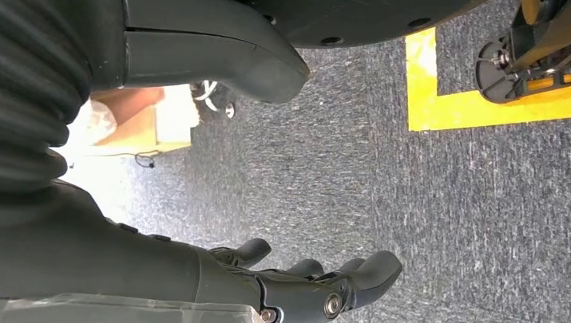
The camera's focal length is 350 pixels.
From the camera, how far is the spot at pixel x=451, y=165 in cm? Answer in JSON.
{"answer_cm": 64.6}

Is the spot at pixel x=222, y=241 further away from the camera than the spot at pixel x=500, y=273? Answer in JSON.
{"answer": true}

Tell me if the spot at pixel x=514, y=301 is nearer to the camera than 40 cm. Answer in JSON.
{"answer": false}

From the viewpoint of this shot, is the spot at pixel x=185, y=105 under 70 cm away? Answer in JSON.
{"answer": false}

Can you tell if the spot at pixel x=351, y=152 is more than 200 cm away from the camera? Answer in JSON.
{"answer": false}

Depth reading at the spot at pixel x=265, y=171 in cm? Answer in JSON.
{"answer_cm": 114.6}

